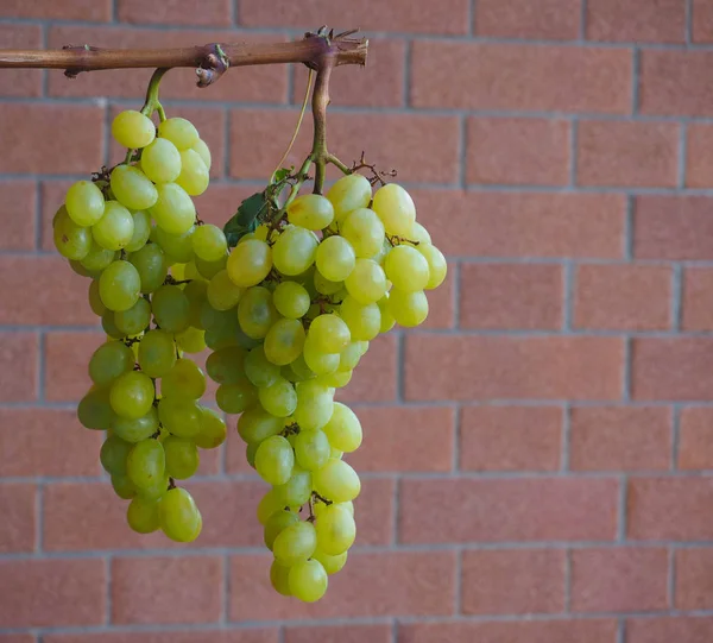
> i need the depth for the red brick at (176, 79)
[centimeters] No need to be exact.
133 cm
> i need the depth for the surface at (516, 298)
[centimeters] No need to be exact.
139 cm
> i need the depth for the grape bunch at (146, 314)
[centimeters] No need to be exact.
76 cm
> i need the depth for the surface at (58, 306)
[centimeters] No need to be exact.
133 cm
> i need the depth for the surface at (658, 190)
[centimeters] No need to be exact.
141 cm
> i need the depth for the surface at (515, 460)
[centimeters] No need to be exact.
140 cm
